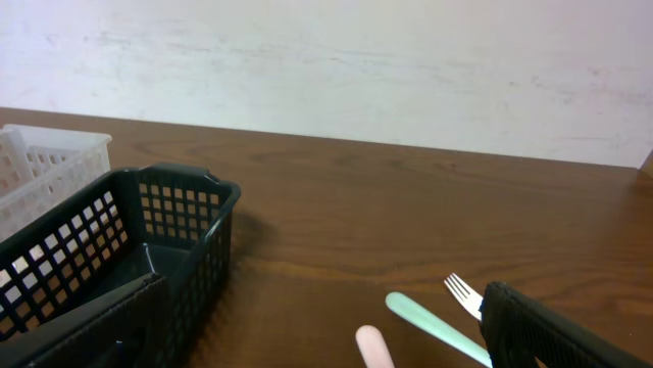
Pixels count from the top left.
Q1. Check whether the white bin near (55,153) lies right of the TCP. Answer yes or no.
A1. no

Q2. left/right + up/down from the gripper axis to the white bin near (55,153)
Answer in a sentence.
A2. To line the gripper up with the white bin near (55,153) in its own frame, it should move 11 in to the left and 2 in down.

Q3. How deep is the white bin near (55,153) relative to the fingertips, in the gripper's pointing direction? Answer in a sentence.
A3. For the fingertips to be even with the white bin near (55,153), the arm must advance 10 in.

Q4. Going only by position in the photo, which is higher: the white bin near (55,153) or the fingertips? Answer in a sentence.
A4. The white bin near (55,153) is higher in the photo.

